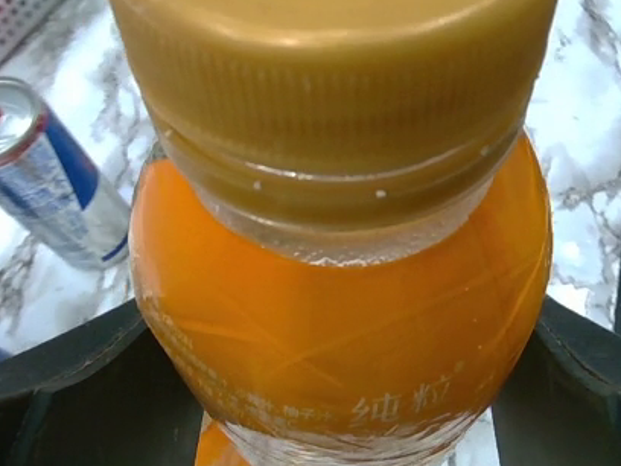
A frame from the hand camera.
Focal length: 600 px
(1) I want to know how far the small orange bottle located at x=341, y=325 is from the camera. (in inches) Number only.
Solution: 2.7
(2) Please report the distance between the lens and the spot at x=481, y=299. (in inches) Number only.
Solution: 2.8
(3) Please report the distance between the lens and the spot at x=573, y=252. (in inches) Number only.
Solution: 14.7
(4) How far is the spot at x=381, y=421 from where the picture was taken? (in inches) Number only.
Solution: 3.0
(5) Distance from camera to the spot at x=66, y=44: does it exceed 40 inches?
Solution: No
